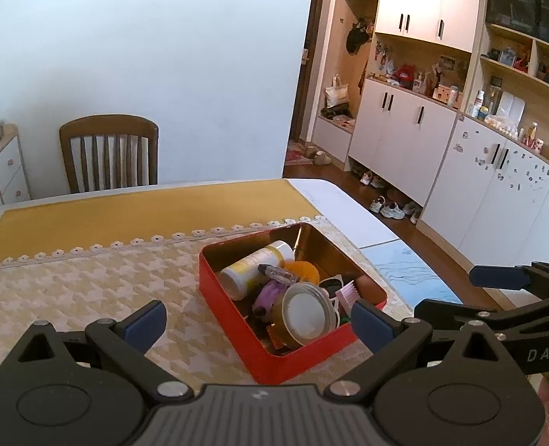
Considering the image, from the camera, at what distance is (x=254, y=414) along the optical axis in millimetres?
50

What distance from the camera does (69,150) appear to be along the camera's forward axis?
96.3 centimetres

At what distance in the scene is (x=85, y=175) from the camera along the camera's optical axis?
105.0cm

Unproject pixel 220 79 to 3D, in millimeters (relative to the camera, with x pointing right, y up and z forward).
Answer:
(-225, 619, 1141)

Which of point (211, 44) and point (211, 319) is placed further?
point (211, 44)

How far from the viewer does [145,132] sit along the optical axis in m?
0.96

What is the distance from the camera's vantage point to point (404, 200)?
2.30 metres

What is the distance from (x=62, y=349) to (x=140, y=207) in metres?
0.50

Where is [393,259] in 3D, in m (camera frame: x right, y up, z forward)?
(0.223, -0.067, 0.516)

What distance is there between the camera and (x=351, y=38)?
2.63m

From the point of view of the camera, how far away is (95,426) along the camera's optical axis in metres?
0.04

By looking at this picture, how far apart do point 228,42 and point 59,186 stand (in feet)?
3.16

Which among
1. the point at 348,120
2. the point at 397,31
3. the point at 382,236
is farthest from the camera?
the point at 348,120

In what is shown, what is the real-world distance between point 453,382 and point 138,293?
0.38m

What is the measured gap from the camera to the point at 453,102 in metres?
1.73

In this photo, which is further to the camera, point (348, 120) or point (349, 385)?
point (348, 120)

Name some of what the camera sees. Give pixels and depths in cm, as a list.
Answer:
- yellow runner [125,218]: 48.5 cm
- wooden chair [109,152]: 106.2 cm
- red tin box [236,316]: 28.9 cm

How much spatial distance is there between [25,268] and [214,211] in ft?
1.19
